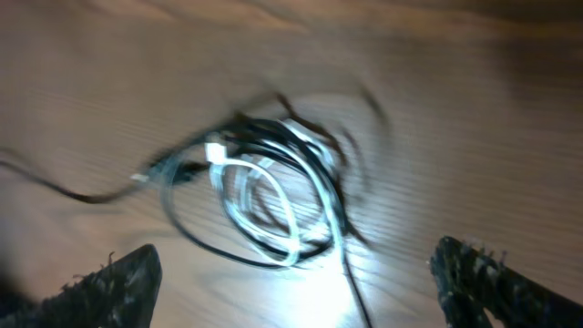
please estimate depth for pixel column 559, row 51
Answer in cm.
Pixel column 559, row 51 sits about 14.8 centimetres away.

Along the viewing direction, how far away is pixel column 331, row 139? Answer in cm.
20.2 centimetres or so.

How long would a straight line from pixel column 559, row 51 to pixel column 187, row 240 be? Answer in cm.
My estimate is 29.4 centimetres.

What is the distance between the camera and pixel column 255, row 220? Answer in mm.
It's roughly 241 millimetres from the lens.

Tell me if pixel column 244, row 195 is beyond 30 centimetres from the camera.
no

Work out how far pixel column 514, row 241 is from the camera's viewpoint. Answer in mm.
I'd estimate 176 millimetres.

